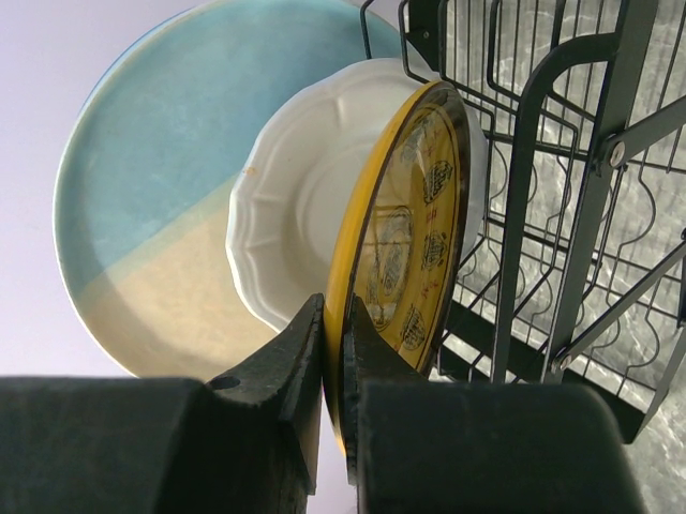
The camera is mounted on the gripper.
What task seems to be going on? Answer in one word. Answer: Racking
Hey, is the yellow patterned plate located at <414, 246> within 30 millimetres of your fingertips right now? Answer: no
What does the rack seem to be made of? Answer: Dark coated metal wire
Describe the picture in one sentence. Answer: A dark gripper holds a yellow patterned plate at a black wire dish rack, with a scalloped white dish and a large blue and beige plate behind it.
